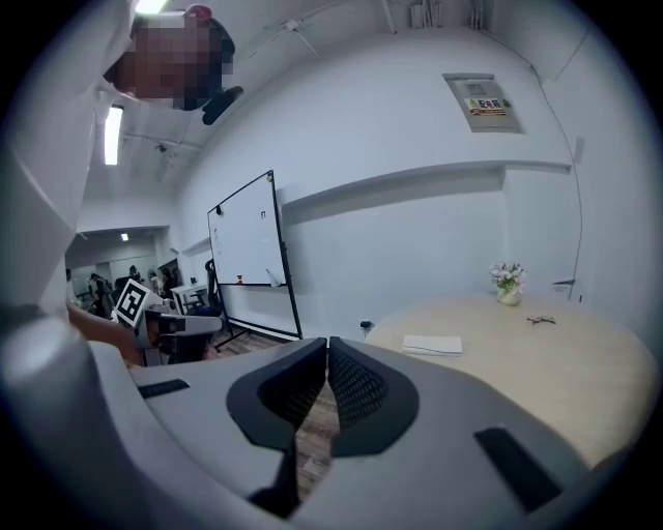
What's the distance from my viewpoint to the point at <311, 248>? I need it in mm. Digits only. 1372
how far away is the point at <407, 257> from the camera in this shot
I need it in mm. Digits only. 1037
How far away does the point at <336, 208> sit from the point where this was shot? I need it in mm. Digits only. 1218
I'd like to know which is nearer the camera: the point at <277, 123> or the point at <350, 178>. point at <350, 178>
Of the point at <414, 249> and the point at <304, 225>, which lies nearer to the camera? point at <414, 249>
